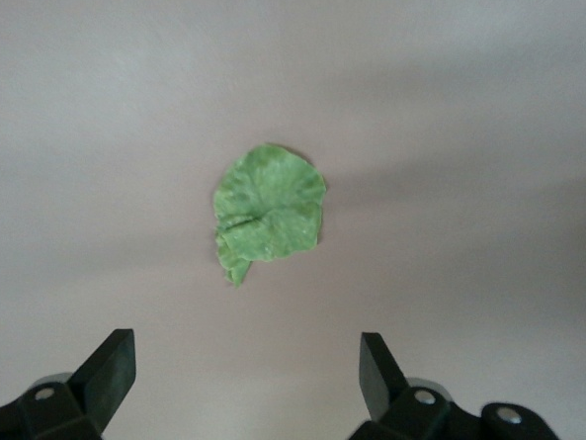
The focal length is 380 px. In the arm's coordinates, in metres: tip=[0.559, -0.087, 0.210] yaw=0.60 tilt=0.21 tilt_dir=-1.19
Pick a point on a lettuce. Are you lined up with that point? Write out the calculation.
Lettuce: at (270, 212)
Going straight down, the gripper lands at: (271, 209)
Error right in the image ≈ -0.002 m
Error up in the image ≈ -0.002 m
Image right, in the arm's axes = (cos(yaw), sin(yaw)) = (cos(0.60), sin(0.60)) = (0.825, 0.565)
Image up, in the arm's axes = (-sin(yaw), cos(yaw)) = (-0.565, 0.825)
Move = error right · image right + error up · image up = -0.002 · (0.825, 0.565) + (-0.002) · (-0.565, 0.825) = (-0.001, -0.003) m
New position = tip + move = (0.559, -0.087) + (-0.001, -0.003) = (0.558, -0.090) m
Distance to move = √((-0.001)² + (-0.003)²) = 0.003 m
Lined up (within 0.02 m)? 0.003 < 0.02, so yes
